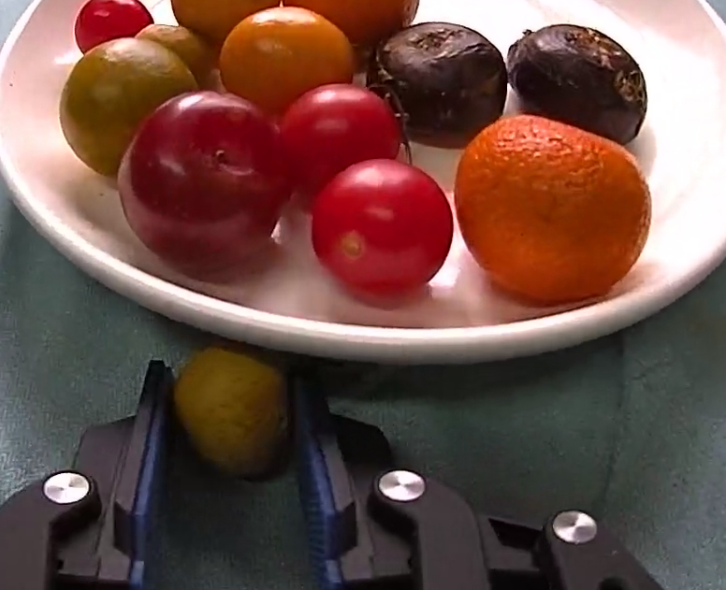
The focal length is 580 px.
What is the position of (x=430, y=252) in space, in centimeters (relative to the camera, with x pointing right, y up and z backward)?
(1.4, 0.8, -11.6)

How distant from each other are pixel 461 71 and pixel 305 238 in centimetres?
6.4

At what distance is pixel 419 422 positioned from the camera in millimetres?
122

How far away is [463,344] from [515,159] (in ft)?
0.133

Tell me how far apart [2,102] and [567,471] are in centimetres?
17.6

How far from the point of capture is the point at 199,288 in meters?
0.125

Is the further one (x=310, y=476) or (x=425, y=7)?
(x=425, y=7)

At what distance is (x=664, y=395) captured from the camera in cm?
12.4

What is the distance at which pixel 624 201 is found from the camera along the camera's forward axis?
0.106 meters

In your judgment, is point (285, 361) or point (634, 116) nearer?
point (285, 361)

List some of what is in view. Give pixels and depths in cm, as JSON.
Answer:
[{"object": "small yellow fruit", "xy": [233, 409], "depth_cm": 10.7}, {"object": "white oval plate", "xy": [711, 222], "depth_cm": 11.5}]

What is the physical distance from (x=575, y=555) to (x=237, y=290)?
0.090m

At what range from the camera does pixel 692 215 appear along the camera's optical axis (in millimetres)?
123

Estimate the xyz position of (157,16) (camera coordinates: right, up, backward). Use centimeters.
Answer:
(-7.9, 11.2, -20.1)

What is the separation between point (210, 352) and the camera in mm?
112

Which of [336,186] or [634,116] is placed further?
[634,116]

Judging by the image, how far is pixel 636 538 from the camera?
10.6cm

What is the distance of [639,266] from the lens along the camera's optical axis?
0.379 feet
